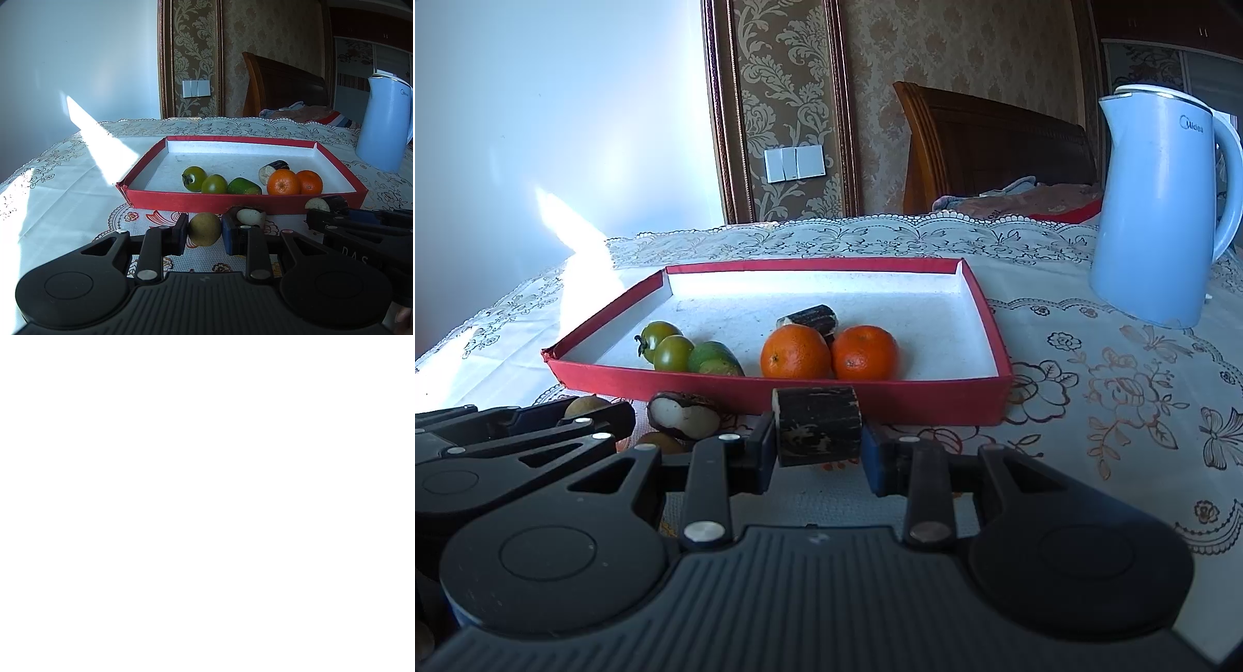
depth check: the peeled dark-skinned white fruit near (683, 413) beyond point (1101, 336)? Nope
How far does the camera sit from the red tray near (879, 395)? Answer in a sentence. The camera's distance to the red tray near (879, 395) comes out to 194 millimeters.
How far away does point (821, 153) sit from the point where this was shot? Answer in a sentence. From where the picture was taken, point (821, 153) is about 991 millimeters away.
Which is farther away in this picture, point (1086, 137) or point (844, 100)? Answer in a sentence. Of the pair point (1086, 137) and point (844, 100), the one farther out is point (1086, 137).
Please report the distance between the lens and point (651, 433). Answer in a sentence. The distance between the lens and point (651, 433) is 179 millimeters.
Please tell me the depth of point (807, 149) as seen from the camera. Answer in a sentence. From the viewpoint of this photo, point (807, 149) is 968 millimeters away.
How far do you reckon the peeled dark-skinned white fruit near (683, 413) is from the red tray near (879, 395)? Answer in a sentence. distance from the peeled dark-skinned white fruit near (683, 413) to the red tray near (879, 395) is roughly 101 millimeters
